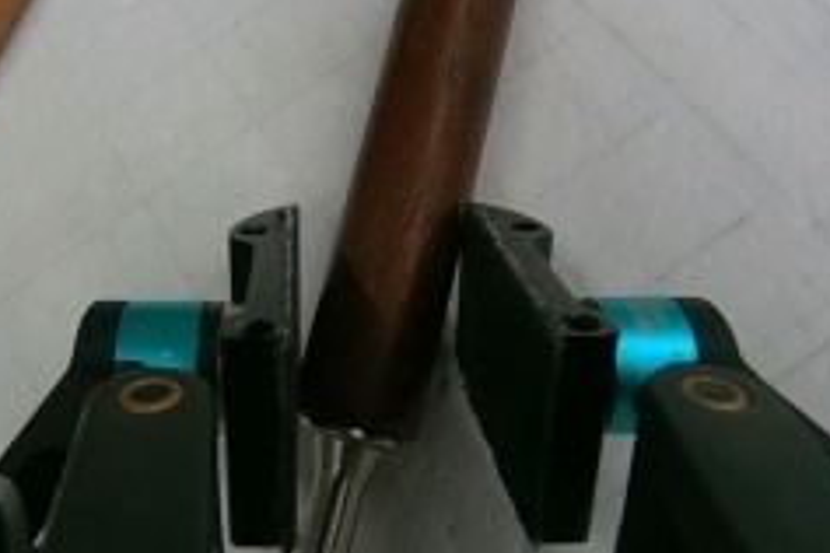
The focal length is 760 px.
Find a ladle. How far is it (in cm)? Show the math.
Location: (418, 141)
Edge pixels: (342, 225), (457, 256)
Span in the image = sqrt((457 - 342)**2 + (256 - 225)**2) = 119 px
Actual span ~ 1.4 cm
Distance from the camera = focal length * actual span / span in the image = 760 * 1.4 / 119 = 8.9 cm
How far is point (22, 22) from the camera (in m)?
0.152
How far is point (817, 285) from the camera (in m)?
0.102
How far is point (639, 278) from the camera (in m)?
0.107
